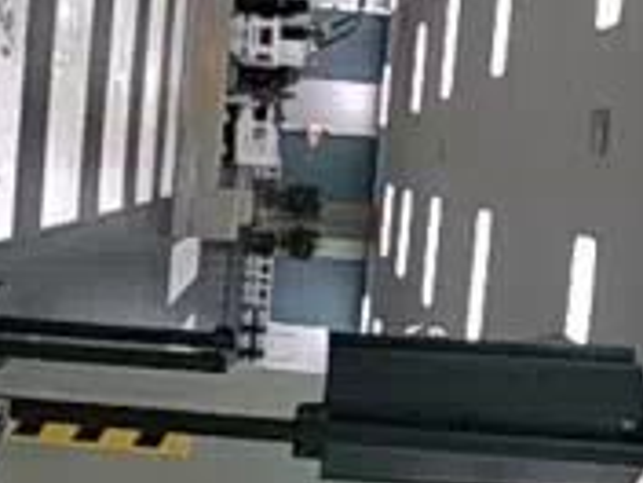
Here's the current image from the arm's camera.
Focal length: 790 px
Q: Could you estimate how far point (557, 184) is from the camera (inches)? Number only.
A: 196.0
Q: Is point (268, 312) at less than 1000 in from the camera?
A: yep
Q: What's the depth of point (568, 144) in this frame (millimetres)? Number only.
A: 4827
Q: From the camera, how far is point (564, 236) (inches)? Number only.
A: 188.0
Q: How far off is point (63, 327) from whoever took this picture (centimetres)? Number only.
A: 268.0
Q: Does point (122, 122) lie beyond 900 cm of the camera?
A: nope
